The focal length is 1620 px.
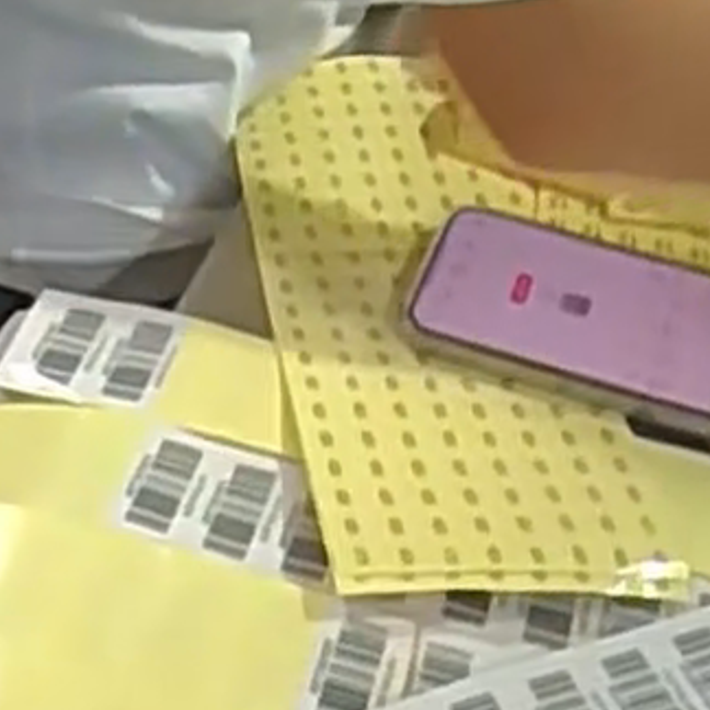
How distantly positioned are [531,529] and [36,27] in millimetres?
301

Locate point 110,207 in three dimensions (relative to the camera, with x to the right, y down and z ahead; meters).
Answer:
(-0.103, -0.062, 0.675)

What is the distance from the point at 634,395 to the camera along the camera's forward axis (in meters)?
0.556

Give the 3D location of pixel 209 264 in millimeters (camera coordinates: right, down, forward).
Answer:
(-59, -37, 648)

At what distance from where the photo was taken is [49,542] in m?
0.496

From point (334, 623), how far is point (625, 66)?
197 millimetres

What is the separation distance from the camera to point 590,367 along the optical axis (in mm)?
562

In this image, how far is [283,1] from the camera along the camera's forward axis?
64.5cm

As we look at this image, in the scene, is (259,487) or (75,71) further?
(75,71)

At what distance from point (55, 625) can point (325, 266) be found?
0.619 feet

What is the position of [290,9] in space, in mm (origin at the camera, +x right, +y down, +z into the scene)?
(-27, -142, 662)

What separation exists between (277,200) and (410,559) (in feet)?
0.627

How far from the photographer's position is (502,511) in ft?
1.680

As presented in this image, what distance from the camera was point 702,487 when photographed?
21.13 inches

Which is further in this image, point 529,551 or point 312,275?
point 312,275

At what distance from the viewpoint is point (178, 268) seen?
26.54 inches

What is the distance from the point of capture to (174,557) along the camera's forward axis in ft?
1.633

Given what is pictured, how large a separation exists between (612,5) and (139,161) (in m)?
0.241

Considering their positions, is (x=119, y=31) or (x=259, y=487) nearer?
(x=259, y=487)

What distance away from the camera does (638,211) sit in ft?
2.072
